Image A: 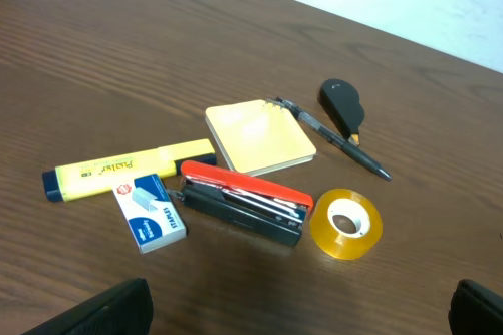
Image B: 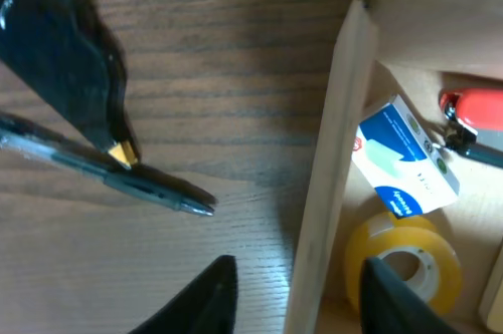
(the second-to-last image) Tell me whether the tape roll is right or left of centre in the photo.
right

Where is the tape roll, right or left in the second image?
right

